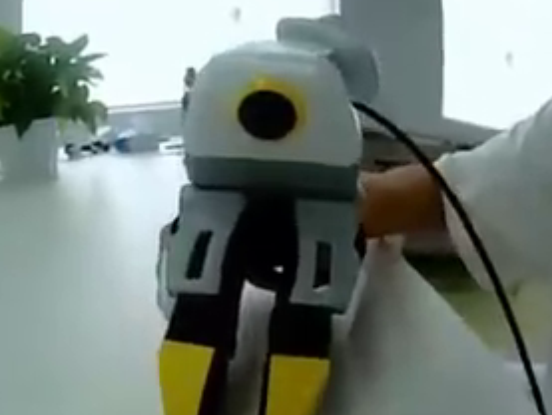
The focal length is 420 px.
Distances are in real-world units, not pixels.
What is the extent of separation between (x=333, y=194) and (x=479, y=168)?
208 millimetres

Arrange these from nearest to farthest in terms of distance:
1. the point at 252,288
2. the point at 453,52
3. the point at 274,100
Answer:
the point at 274,100
the point at 252,288
the point at 453,52

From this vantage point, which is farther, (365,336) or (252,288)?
(252,288)

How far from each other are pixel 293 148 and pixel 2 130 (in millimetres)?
813

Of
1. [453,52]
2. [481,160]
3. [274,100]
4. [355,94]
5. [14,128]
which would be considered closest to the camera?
[274,100]

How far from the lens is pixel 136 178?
708 millimetres

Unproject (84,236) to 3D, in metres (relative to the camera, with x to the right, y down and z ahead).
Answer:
(-0.182, 0.022, 0.376)

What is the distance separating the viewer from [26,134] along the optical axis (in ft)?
2.481

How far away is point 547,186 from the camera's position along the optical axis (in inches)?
10.65

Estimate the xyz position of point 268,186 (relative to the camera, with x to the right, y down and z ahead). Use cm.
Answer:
(-0.3, -1.0, 19.5)

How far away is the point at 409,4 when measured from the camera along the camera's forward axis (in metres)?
2.275

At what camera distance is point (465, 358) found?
20.3cm

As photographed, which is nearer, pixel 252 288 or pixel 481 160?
pixel 252 288

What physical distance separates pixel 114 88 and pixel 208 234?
236.4 centimetres

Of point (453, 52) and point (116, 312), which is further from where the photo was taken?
point (453, 52)

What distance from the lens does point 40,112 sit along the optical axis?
0.776 m

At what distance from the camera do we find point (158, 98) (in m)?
2.317

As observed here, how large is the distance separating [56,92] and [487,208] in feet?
2.708

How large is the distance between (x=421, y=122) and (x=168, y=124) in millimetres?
1475

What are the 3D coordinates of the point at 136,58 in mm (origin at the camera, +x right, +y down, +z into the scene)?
(-750, -889, 2244)

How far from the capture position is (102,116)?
0.939m

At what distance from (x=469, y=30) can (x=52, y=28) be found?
2492 mm

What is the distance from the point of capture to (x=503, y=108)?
2.504m
